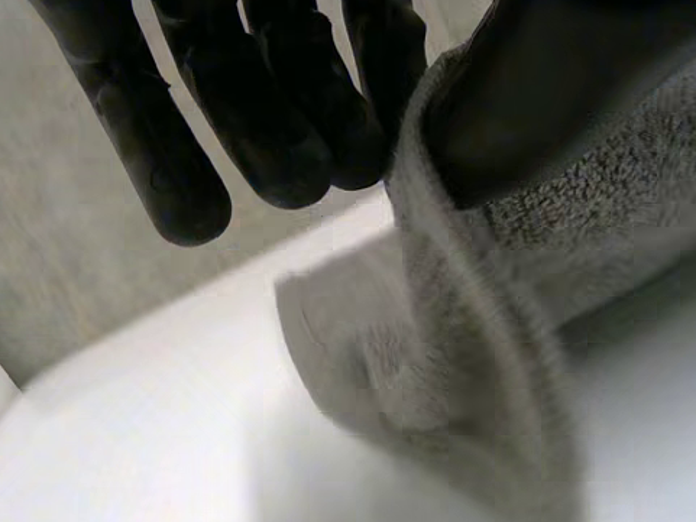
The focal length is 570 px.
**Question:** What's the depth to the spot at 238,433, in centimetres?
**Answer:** Somewhere near 31.8 centimetres.

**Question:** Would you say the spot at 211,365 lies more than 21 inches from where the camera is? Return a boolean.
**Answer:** False

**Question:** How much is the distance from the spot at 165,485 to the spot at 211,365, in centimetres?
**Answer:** My estimate is 12.0 centimetres.

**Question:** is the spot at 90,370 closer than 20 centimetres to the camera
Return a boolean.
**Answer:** False

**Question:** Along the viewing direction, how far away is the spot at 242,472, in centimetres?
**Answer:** Around 28.5 centimetres.

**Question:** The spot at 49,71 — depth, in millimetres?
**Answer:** I'd estimate 532 millimetres.

